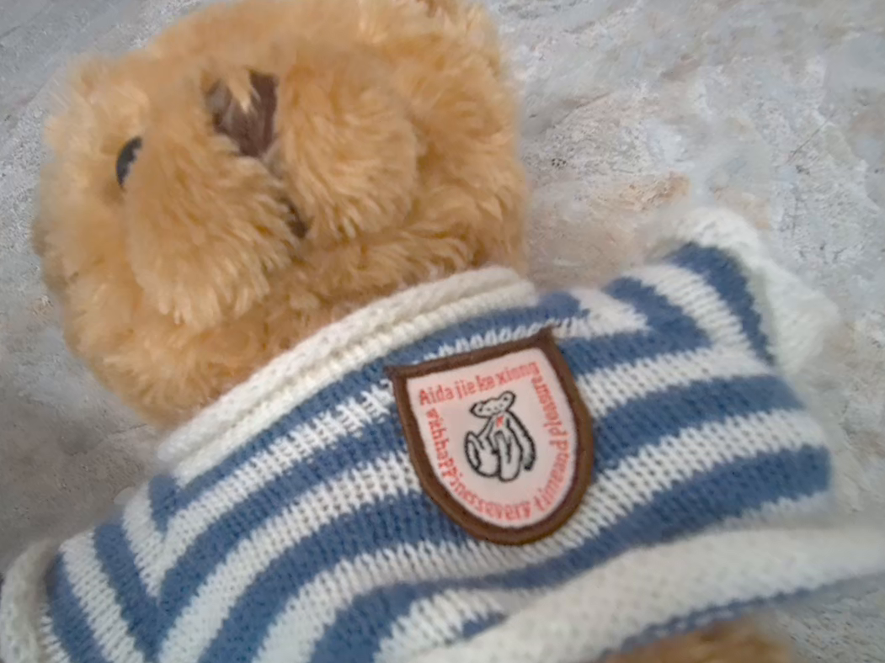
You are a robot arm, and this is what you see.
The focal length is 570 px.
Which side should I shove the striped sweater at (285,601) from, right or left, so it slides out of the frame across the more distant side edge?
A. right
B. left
B
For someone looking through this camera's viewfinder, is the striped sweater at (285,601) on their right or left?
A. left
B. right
A
